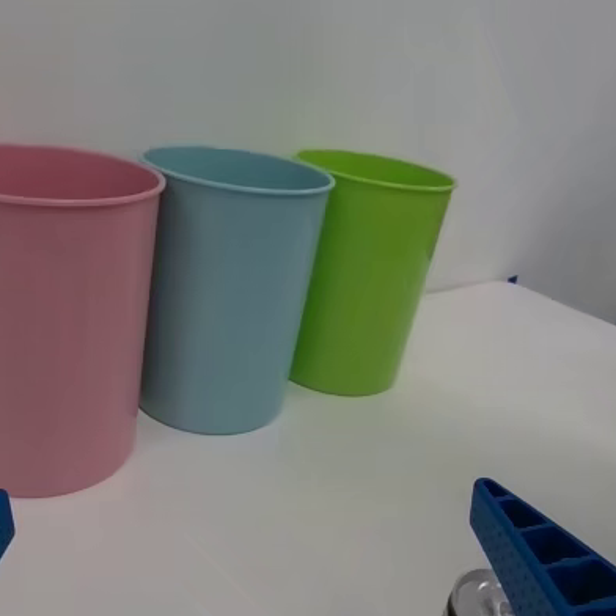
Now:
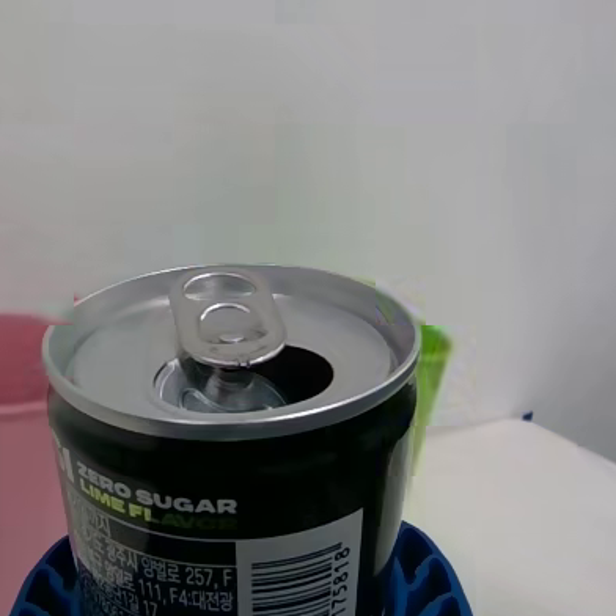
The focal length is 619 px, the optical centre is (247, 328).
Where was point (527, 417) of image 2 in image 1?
[512, 279]
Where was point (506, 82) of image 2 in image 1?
out of view
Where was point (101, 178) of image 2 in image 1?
[124, 5]
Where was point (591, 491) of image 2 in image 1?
[570, 332]
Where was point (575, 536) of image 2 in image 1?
[556, 365]
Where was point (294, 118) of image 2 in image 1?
out of view
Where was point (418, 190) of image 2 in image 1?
[421, 35]
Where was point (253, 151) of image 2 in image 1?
out of view
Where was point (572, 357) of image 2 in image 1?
[556, 217]
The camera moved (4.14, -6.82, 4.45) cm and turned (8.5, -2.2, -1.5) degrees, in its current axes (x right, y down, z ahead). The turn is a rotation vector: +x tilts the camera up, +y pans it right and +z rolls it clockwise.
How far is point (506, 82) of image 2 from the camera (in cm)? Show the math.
Match in image 1: out of view, so can't triangulate
Depth ≈ 70.5 cm
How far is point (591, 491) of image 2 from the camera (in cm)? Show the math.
Match in image 1: (570, 332)
Lens distortion: small
With the camera's turn undone = (570, 332) rotated by (-8.5, 2.2, 1.5) degrees = (604, 435)
Disparity in y = 435 - 491 = -56 px
Pixels from centre = 435 - 328 = 107 px
Depth = (focal length · move down - pixels from centre · move ahead) / disparity = (619 · (-6.82) - 107 · 4.45) / (-56) = (-4221.58 - 476.15) / (-56) = -4697.73 / (-56) = 83.9 cm
